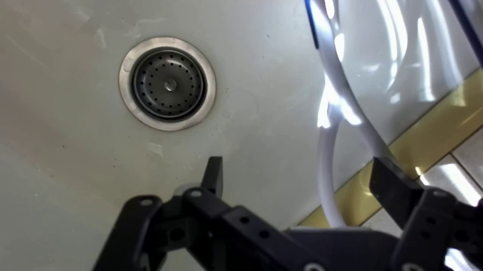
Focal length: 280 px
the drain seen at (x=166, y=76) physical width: 10.9 cm
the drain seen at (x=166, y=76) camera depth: 32.6 cm
